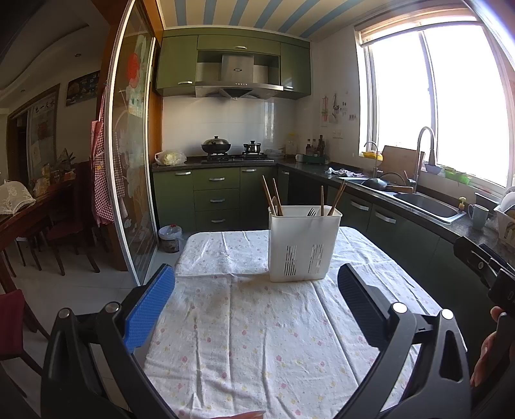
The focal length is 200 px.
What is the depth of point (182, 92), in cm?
186.1
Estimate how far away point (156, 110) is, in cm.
185.5
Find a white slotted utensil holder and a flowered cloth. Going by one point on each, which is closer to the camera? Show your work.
White slotted utensil holder: pixel (302, 243), depth ≈ 38.3 cm
Flowered cloth: pixel (257, 338), depth ≈ 27.7 cm
Compare the depths: 27.7 < 38.3
Closer to the camera: flowered cloth
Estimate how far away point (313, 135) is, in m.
2.163
